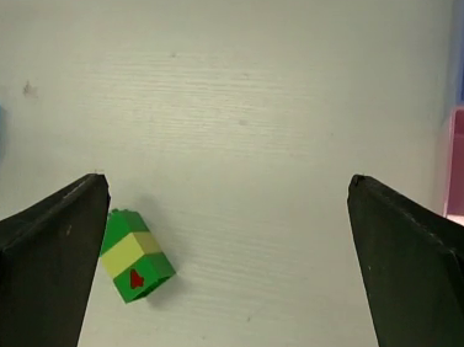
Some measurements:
Measuring sideways from the green brick near (152, 267), which edge of the frame, right or left, could a ruler reach in the shortest distance?
left

Would the green brick near (152, 267) get closer to the centre if the camera's view shifted right?
no

